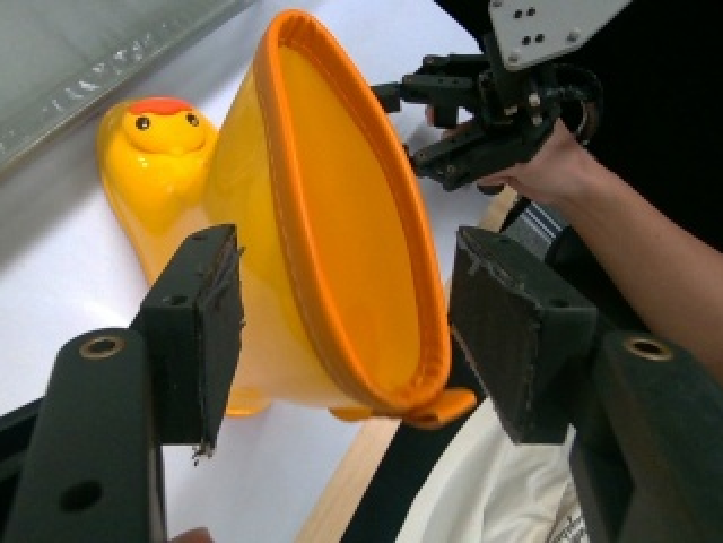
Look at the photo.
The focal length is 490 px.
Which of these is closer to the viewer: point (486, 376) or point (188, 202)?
Point (486, 376)
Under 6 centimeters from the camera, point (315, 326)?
No
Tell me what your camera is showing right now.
A shiny yellow rain boot with a cartoon face and an orange rim is on a white surface between my gripper jaws, with a person's arm and another black gripper nearby.
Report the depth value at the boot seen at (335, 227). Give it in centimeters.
18.8 centimeters
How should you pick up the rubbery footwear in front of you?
Grip it gently by the upper edge so that the soft material isn't crushed or scratched.
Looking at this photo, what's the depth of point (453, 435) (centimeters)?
40.2 centimeters
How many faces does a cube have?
Six faces
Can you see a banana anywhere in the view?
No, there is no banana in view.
